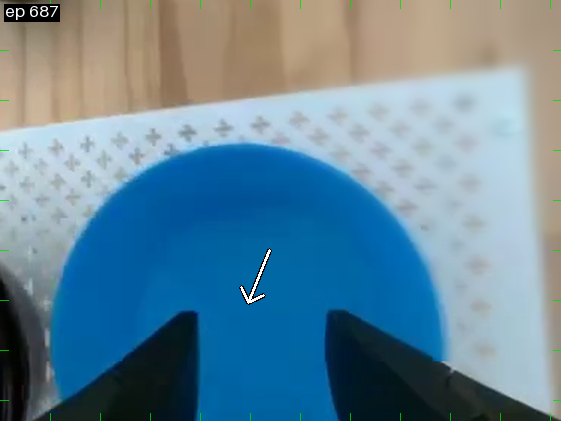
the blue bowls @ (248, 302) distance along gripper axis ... 0.063 m
